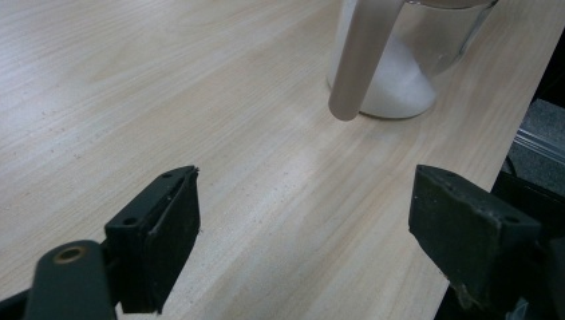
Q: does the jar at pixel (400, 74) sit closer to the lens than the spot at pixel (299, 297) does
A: No
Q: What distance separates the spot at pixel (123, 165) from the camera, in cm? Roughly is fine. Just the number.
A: 16
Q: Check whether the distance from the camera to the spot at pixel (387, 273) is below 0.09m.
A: No
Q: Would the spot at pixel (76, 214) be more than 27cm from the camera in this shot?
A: No
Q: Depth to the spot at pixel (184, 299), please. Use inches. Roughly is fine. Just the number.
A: 5
